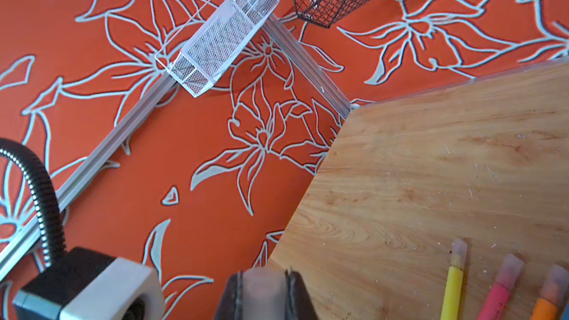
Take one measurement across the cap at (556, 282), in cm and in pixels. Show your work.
Actual size ≈ 3.4 cm
Edge pixels: (549, 301), (563, 267)
Size in pixels = sqrt((563 - 549)^2 + (301 - 267)^2) = 37 px
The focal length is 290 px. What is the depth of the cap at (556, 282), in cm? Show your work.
Distance from the camera = focal length * actual size / size in pixels = 290 * 3.4 / 37 = 26.6 cm
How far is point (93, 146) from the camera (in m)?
0.582
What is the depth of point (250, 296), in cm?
7.9
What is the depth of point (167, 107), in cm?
65.7
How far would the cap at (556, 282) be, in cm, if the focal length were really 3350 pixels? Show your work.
Distance from the camera = focal length * actual size / size in pixels = 3350 * 3.4 / 37 = 307.8 cm
